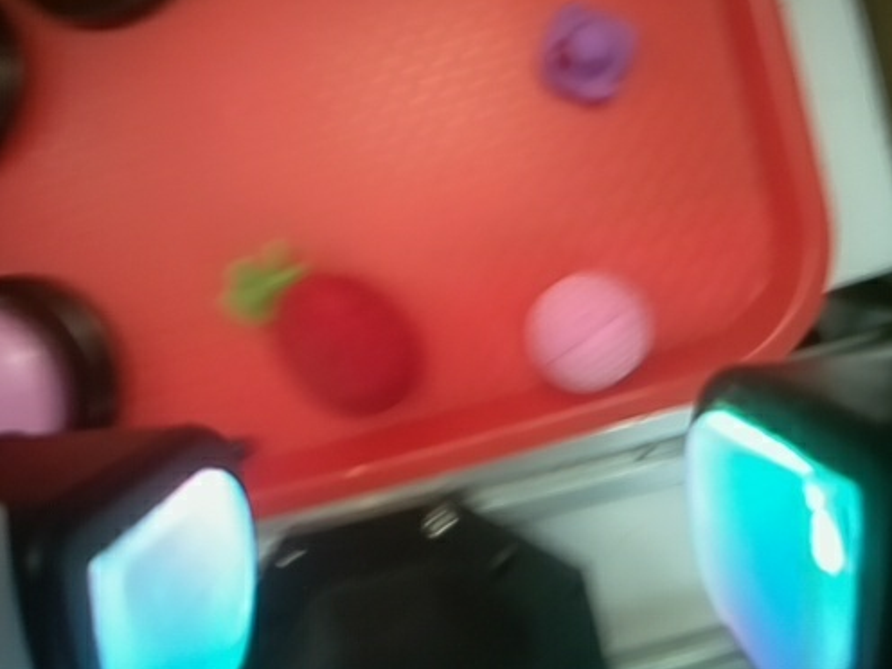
How wide is the red knitted strawberry, so I know how far to open the claw?
A: 2.6 cm B: 3.8 cm
Answer:
B: 3.8 cm
Find the real distance, not the image one, between the tray at <333, 96> and the red knitted strawberry at <346, 338>.
A: 4.9 cm B: 9.7 cm
Answer:
B: 9.7 cm
Report the longest visible dimension of the red knitted strawberry.
A: 7.1 cm B: 2.4 cm C: 4.1 cm
Answer:
A: 7.1 cm
To grasp the pink yarn ball at <588, 326>, what opening width is needed?
A: 4.3 cm B: 2.9 cm
Answer:
A: 4.3 cm
Please report the distance between the lens and the red knitted strawberry.
A: 19.5 cm B: 37.5 cm C: 72.2 cm D: 10.1 cm
Answer:
A: 19.5 cm
How far off is the tray from whoever took this picture?
A: 23.0 cm B: 10.2 cm C: 15.3 cm D: 6.8 cm
Answer:
A: 23.0 cm
